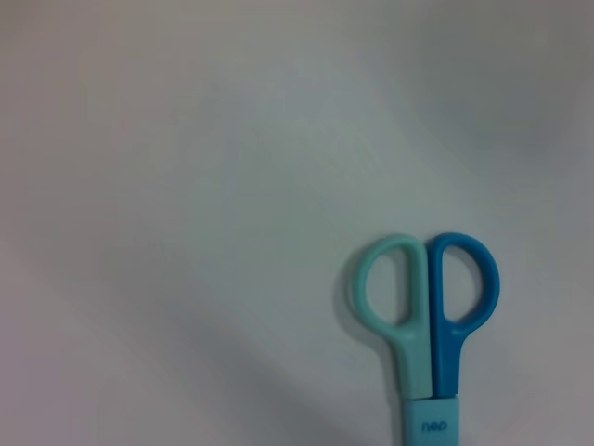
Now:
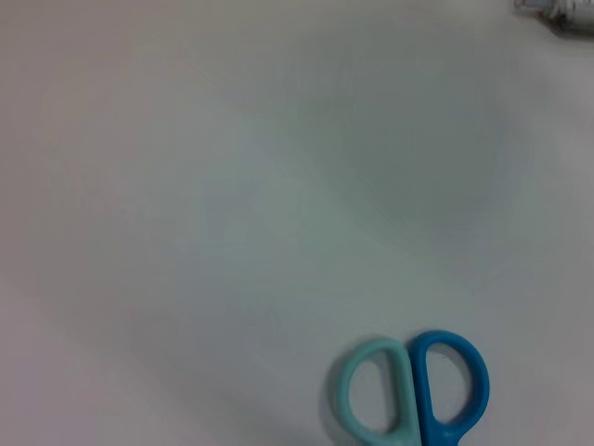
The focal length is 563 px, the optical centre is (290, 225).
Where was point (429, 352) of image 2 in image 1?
[445, 253]
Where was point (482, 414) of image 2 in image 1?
[489, 316]
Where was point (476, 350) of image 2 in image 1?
[490, 255]
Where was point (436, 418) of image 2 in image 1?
[446, 316]
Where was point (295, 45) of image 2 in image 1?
out of view
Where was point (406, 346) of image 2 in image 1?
[424, 244]
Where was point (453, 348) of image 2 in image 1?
[467, 252]
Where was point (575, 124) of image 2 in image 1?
out of view
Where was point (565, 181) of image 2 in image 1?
out of view
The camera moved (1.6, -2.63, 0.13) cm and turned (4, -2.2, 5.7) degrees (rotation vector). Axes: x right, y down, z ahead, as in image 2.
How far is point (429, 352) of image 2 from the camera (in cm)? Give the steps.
Match in image 1: (445, 253)
Lens distortion: small
Corrected for the turn = (445, 253) rotated by (-4, 2.2, -5.7) degrees = (473, 276)
Shift in y = 276 - 352 = -76 px
Pixels from centre = 276 - 225 = 51 px
Depth = (focal length · move down - pixels from centre · move ahead) / shift = (563 · (-2.63) - 51 · 0.13) / (-76) = (-1480.69 - 6.63) / (-76) = -1487.32 / (-76) = 19.6 cm
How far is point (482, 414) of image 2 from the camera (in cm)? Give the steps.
Match in image 1: (489, 316)
Lens distortion: small
Corrected for the turn = (489, 316) rotated by (-4, 2.2, -5.7) degrees = (527, 336)
Shift in y = 336 - 414 = -78 px
Pixels from centre = 336 - 225 = 111 px
Depth = (focal length · move down - pixels from centre · move ahead) / shift = (563 · (-2.63) - 111 · 0.13) / (-78) = (-1480.69 - 14.43) / (-78) = -1495.12 / (-78) = 19.2 cm
